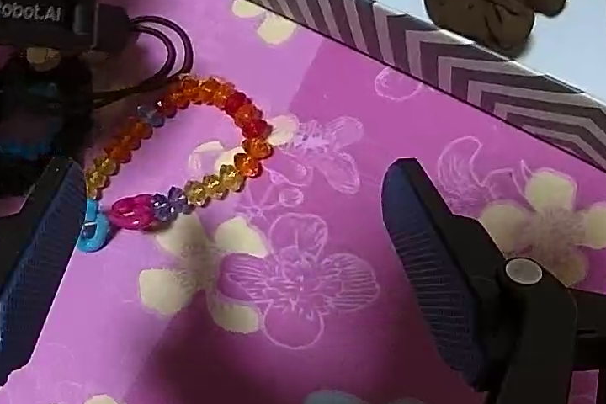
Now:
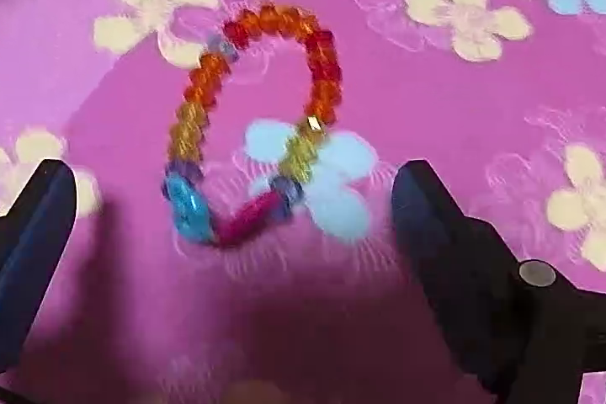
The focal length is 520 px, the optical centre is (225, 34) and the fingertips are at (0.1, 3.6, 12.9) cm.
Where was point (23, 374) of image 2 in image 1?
out of view
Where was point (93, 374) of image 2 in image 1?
out of view
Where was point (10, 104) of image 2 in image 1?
[69, 368]
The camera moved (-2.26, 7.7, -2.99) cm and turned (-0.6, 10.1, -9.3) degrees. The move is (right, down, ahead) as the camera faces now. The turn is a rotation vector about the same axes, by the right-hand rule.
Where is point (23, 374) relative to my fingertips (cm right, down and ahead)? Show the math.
Match in image 1: out of view, so can't triangulate
Depth by eye ≈ 11.1 cm
Right of the camera ≈ -5.5 cm
Down from the camera ≈ 9.2 cm
Offset = (right, down, depth) - fingertips = (-5.5, 9.2, 11.1) - (0.1, 3.6, 12.9) = (-5.6, 5.6, -1.8) cm
Between the fingers? no
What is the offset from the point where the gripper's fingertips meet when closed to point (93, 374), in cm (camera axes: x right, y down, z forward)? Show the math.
Match in image 1: out of view, so can't triangulate
Depth by eye ≈ 11.2 cm
Right of the camera ≈ -3.5 cm
Down from the camera ≈ 8.9 cm
Offset = (right, down, depth) - fingertips = (-3.5, 8.9, 11.2) - (0.1, 3.6, 12.9) = (-3.6, 5.3, -1.7) cm
Between the fingers? no
